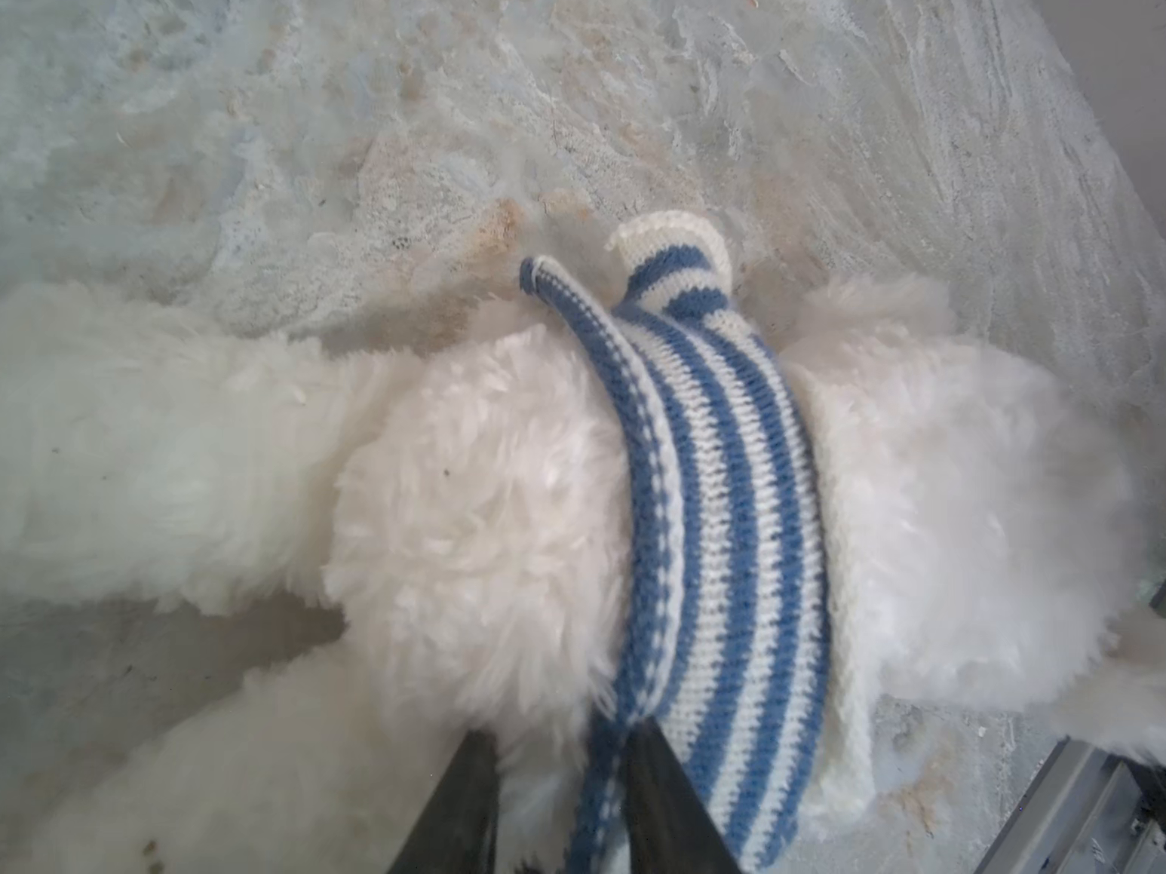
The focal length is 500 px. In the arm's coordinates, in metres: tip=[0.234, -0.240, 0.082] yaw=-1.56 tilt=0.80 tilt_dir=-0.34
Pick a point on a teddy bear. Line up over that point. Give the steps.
Teddy bear: pixel (130, 454)
Going straight down, the gripper lands at: (556, 742)
Error right in the image ≈ -0.084 m
Error up in the image ≈ 0.051 m
Image right, in the arm's axes = (cos(yaw), sin(yaw)) = (cos(-1.56), sin(-1.56)) = (0.011, -1.000)
Image up, in the arm's axes = (-sin(yaw), cos(yaw)) = (1.000, 0.011)
Move = error right · image right + error up · image up = -0.084 · (0.011, -1.000) + 0.051 · (1.000, 0.011) = (0.050, 0.085) m
New position = tip + move = (0.234, -0.240) + (0.050, 0.085) = (0.284, -0.155) m
Distance to move = √(0.050² + 0.085²) = 0.099 m
Lined up to begin with (within 0.02 m)? 0.099 ≥ 0.02, so no
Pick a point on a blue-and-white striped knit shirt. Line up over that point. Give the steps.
Blue-and-white striped knit shirt: pixel (724, 645)
Going straight down, the gripper lands at: (556, 742)
Error right in the image ≈ 0.027 m
Error up in the image ≈ 0.016 m
Image right, in the arm's axes = (cos(yaw), sin(yaw)) = (cos(-1.56), sin(-1.56)) = (0.011, -1.000)
Image up, in the arm's axes = (-sin(yaw), cos(yaw)) = (1.000, 0.011)
Move = error right · image right + error up · image up = 0.027 · (0.011, -1.000) + 0.016 · (1.000, 0.011) = (0.016, -0.027) m
New position = tip + move = (0.234, -0.240) + (0.016, -0.027) = (0.250, -0.267) m
Distance to move = √(0.016² + (-0.027)²) = 0.031 m
Lined up to begin with (within 0.02 m)? 0.031 ≥ 0.02, so no
